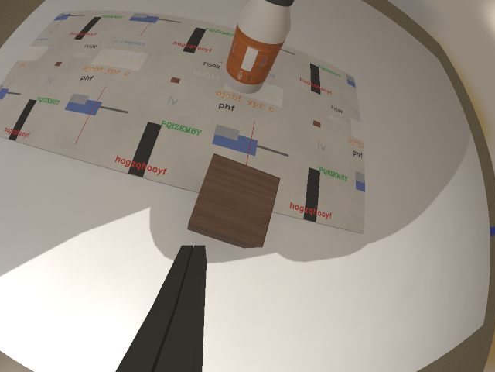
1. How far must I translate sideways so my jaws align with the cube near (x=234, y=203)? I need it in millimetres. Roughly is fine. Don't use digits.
right twenty-four millimetres
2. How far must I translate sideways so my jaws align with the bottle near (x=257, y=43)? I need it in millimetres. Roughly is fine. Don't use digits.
right forty-four millimetres
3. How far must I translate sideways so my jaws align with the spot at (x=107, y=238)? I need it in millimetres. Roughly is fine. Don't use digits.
left seventy-nine millimetres
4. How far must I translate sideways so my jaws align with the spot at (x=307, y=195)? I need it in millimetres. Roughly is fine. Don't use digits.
right ninety-seven millimetres
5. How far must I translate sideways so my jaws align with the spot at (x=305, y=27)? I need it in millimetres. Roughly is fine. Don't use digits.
right one hundred fifty-one millimetres
